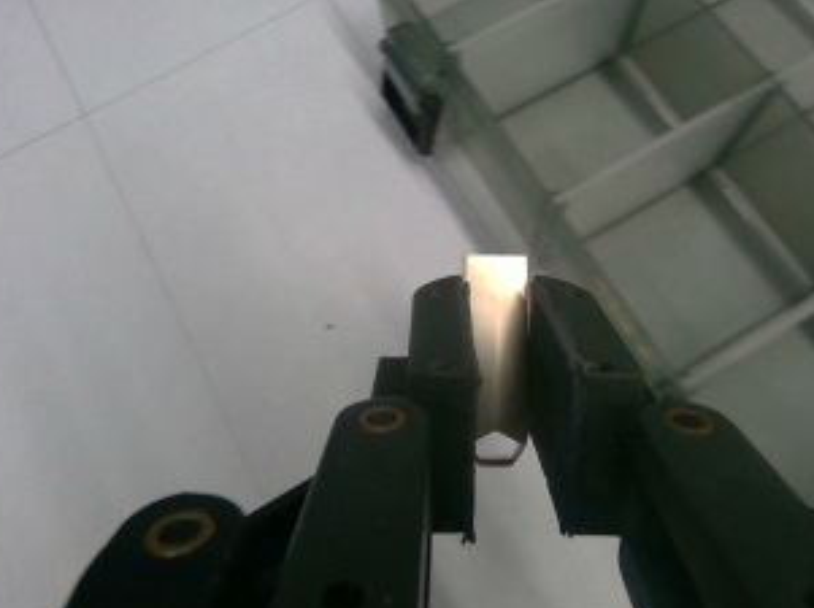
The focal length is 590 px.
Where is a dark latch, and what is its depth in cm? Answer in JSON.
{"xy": [412, 66], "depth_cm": 15.6}
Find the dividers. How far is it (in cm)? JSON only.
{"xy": [739, 109], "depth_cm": 14.3}
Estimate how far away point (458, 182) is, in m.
0.181
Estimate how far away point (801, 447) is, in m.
0.154
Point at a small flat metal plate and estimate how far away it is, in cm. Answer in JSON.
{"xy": [496, 306], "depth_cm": 9.8}
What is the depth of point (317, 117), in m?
0.191
